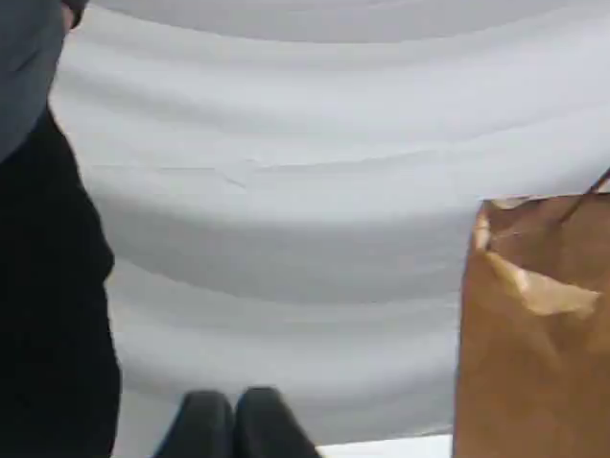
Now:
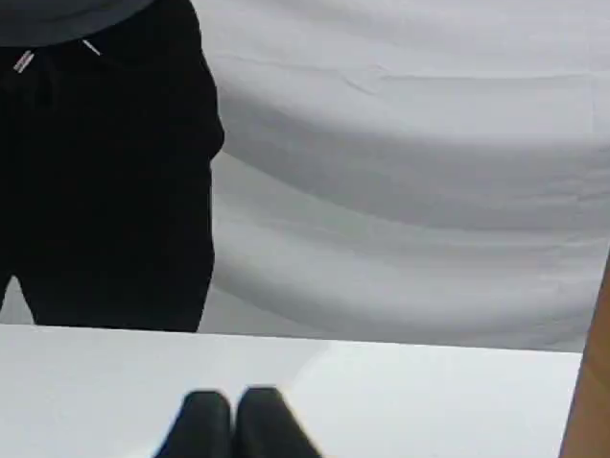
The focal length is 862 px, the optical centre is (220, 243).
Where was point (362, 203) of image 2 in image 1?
[252, 289]
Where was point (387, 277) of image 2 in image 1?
[287, 357]
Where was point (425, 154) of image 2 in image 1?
[305, 236]
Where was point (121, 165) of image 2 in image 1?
[7, 307]
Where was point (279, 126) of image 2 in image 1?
[163, 226]
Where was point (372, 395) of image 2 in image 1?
out of view
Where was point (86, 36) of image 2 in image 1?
out of view
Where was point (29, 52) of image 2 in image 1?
out of view
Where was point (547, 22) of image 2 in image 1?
[398, 104]
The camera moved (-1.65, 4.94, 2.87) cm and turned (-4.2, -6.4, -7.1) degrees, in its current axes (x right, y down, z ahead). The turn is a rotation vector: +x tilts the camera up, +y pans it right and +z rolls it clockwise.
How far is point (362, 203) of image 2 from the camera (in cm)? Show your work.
In image 1: (252, 289)
Lens distortion: small
Without the rotation = (252, 289) rotated by (4.2, 6.4, 7.1) degrees = (347, 236)
Disparity in y = 236 - 203 = 33 px
Pixels from centre = 236 - 243 = -7 px
Depth = (focal length · move down - pixels from centre · move ahead) / disparity = (862 · 4.94 - (-7) · 2.87) / 33 = (4258.28 - (-20.09)) / 33 = 4278.37 / 33 = 129.6 cm
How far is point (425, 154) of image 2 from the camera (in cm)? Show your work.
In image 1: (305, 236)
Lens distortion: small
Without the rotation = (305, 236) rotated by (4.2, 6.4, 7.1) degrees = (408, 189)
Disparity in y = 189 - 154 = 35 px
Pixels from centre = 189 - 243 = -54 px
Depth = (focal length · move down - pixels from centre · move ahead) / disparity = (862 · 4.94 - (-54) · 2.87) / 35 = (4258.28 - (-154.98)) / 35 = 4413.26 / 35 = 126.1 cm
